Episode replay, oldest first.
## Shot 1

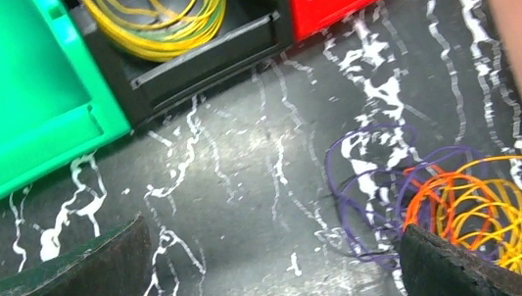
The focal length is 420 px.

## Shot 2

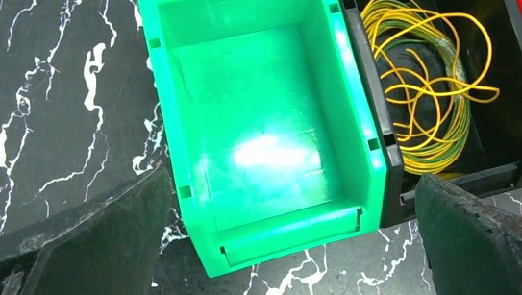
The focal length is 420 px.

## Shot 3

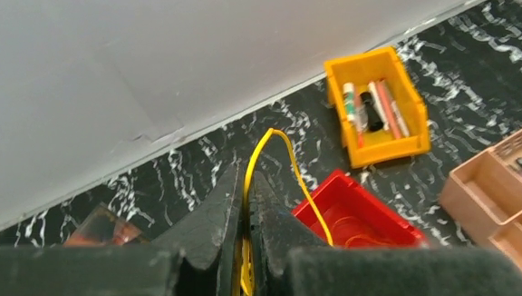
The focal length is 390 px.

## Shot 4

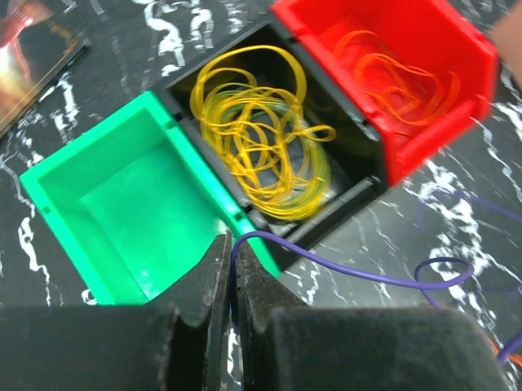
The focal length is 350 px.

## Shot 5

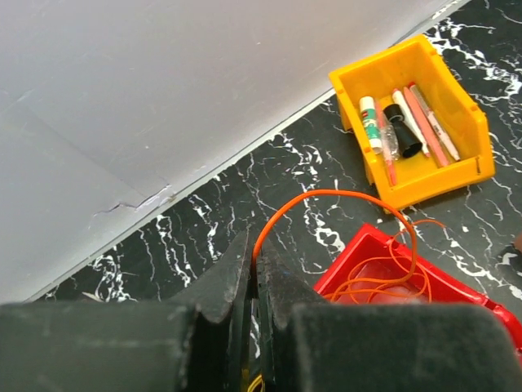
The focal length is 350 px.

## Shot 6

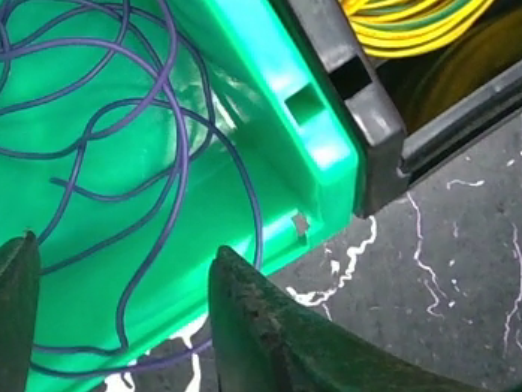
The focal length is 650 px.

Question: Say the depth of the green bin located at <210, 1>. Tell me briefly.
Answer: About 120 mm from the camera.

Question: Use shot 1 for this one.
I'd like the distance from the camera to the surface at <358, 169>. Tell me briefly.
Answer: Somewhere near 313 mm.

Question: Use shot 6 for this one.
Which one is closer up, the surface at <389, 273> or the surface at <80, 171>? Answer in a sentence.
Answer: The surface at <80, 171> is closer.

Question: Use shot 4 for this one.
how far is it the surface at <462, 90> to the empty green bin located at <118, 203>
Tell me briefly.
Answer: Roughly 333 mm.

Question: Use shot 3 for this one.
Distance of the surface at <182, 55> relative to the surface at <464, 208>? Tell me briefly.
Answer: About 459 mm, straight-line.

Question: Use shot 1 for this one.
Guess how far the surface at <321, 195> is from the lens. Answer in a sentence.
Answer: I'd estimate 305 mm.

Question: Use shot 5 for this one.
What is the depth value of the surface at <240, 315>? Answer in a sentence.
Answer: I'd estimate 79 mm.

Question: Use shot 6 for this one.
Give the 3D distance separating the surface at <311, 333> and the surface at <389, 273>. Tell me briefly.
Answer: ~155 mm

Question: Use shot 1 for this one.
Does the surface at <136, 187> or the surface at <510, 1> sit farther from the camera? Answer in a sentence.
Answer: That's the surface at <510, 1>.

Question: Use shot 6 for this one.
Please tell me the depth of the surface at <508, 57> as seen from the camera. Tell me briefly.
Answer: About 183 mm from the camera.

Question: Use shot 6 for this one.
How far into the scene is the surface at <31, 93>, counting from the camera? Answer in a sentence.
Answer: The depth is 188 mm.

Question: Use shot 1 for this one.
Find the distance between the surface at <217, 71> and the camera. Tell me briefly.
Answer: Roughly 272 mm from the viewpoint.

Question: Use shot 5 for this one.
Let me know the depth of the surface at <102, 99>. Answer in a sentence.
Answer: That's 393 mm.

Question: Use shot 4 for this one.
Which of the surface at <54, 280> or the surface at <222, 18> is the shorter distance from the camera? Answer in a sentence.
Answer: The surface at <54, 280> is in front.

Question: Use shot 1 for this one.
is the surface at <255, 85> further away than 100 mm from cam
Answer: yes

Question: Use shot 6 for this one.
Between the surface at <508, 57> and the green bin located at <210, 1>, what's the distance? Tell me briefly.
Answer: ~96 mm

